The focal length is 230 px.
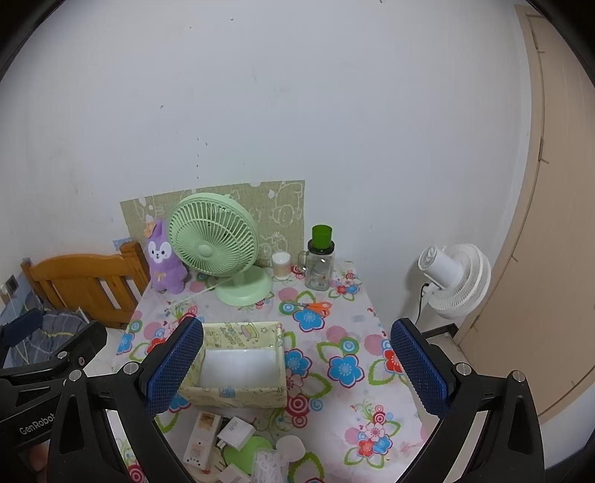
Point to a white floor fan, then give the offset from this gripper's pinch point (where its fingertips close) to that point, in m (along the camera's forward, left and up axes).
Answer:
(455,279), offset (0.519, -0.551, -0.048)

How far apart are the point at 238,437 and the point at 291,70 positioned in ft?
2.639

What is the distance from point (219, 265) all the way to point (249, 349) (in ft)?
0.650

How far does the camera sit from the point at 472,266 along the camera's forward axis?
61.5 cm

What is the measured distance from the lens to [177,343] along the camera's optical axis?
0.083m

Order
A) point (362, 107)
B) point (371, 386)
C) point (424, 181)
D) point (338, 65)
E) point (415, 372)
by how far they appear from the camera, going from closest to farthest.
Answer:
point (415, 372) < point (371, 386) < point (338, 65) < point (362, 107) < point (424, 181)

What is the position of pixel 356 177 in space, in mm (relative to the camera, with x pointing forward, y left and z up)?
(634, -178, 227)

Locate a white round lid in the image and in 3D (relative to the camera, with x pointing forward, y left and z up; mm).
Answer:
(290, 446), at (294, 9, -333)

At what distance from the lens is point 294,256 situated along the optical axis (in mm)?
761

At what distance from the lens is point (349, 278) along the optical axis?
70.4 cm

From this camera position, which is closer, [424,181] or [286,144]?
[286,144]

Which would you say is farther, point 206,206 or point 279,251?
point 279,251

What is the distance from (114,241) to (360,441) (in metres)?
0.923

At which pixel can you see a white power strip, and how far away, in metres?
(202, 440), 0.281 metres

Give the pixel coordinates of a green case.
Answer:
(247, 451)

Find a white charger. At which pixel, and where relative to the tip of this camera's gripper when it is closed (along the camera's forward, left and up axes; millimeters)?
[235,431], offset (175, 106, -274)

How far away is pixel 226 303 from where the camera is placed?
2.020 feet

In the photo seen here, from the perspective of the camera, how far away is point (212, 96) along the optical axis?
45.7cm

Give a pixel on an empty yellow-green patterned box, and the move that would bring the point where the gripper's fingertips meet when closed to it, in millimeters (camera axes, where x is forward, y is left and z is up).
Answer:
(238, 365), offset (316, 126, -205)

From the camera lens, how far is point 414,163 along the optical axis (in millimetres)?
621

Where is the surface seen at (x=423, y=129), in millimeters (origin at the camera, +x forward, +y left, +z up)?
(556, -400, 393)

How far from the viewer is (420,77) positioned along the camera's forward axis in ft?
1.494

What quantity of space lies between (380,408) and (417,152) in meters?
0.711
